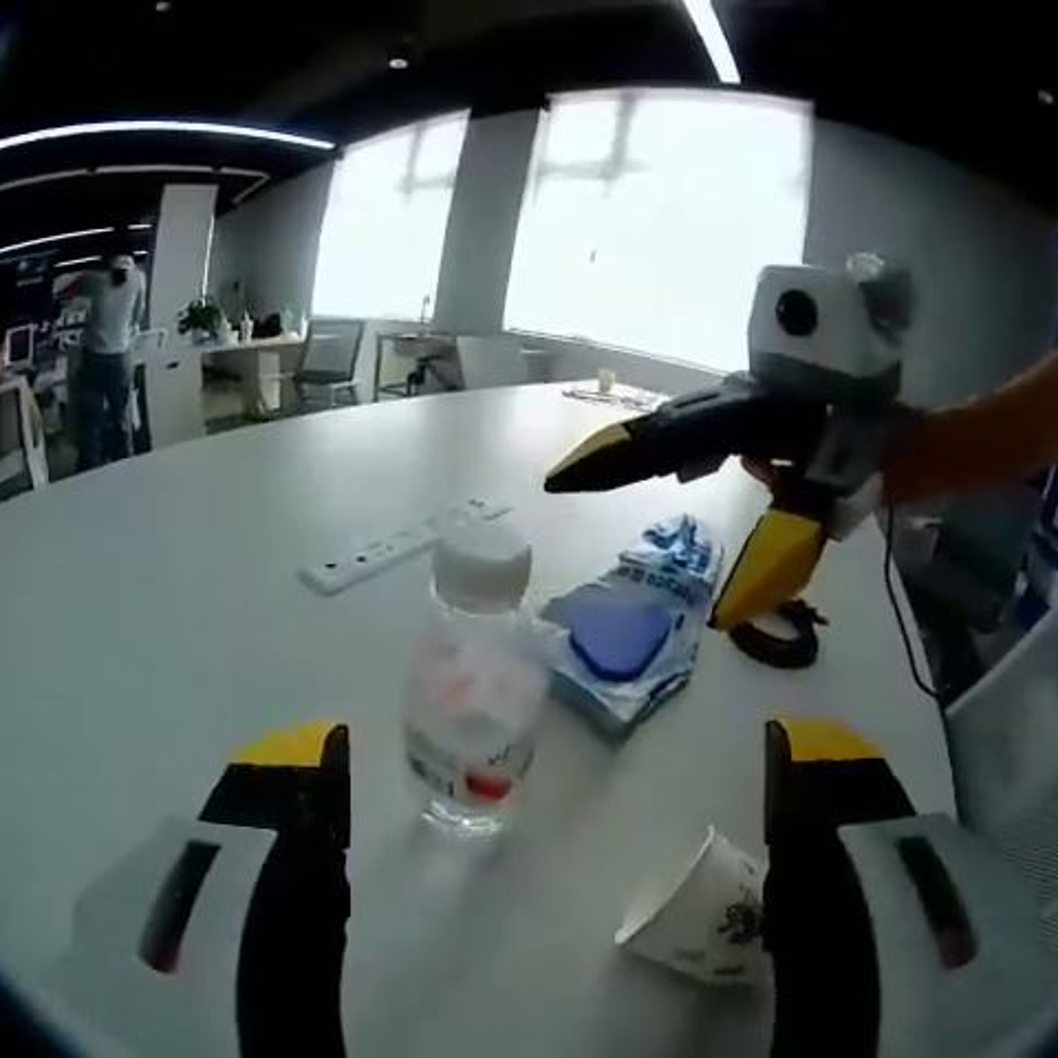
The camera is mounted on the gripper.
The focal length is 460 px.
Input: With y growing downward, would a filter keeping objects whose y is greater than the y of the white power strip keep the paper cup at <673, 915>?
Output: Yes.
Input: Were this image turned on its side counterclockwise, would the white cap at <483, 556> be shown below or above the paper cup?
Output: Below.
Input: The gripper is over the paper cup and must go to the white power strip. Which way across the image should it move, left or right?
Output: Left.
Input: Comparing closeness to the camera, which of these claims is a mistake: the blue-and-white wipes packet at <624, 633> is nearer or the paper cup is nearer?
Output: The blue-and-white wipes packet is nearer.
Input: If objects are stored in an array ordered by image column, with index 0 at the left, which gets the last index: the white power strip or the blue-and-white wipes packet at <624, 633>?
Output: The blue-and-white wipes packet.
